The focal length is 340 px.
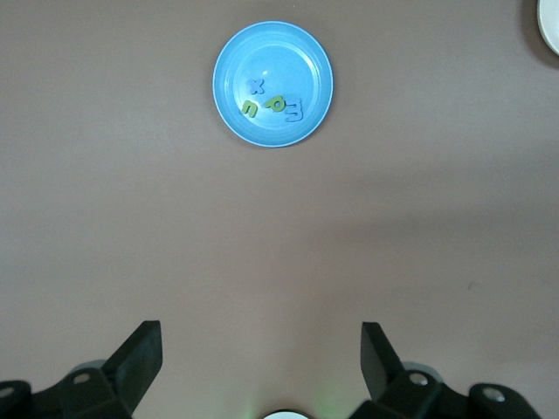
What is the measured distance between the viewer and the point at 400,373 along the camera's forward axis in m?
0.112

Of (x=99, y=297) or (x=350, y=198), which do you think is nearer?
(x=350, y=198)

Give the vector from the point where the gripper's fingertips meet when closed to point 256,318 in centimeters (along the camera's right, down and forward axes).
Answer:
(-4.1, 14.4, 49.9)

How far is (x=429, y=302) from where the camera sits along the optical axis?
655 mm

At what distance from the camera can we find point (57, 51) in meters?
0.572

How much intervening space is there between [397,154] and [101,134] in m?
0.528

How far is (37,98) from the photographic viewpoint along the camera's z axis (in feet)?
1.923

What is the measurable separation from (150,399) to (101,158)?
49.9 centimetres

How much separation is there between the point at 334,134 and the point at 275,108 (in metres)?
0.112

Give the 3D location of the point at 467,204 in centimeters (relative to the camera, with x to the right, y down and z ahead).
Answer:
(34.1, -1.6, 61.8)

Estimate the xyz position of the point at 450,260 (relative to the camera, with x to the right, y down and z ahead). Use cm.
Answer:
(31.8, 9.0, 63.8)

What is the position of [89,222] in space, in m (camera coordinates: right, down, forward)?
(-0.360, 0.017, 0.628)

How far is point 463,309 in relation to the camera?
0.657 metres

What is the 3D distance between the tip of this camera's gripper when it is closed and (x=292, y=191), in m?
0.463

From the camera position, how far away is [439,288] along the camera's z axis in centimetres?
64.9

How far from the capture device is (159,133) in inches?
23.48

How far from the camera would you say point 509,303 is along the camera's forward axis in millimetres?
654

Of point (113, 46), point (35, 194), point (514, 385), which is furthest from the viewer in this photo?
point (514, 385)

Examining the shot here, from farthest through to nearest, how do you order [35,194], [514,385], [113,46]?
[514,385]
[35,194]
[113,46]

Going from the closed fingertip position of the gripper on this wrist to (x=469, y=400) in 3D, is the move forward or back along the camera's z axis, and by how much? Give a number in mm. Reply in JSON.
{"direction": "back", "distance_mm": 66}

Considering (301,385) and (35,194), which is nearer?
(35,194)

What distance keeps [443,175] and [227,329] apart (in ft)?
1.647

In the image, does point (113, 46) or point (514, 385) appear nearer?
point (113, 46)

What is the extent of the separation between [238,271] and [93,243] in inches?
10.99

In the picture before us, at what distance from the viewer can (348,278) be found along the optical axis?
646 mm

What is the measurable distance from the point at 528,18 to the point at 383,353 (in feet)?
2.245

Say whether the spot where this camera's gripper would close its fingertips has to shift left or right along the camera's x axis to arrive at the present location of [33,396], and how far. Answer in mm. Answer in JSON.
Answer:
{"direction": "left", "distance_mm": 66}
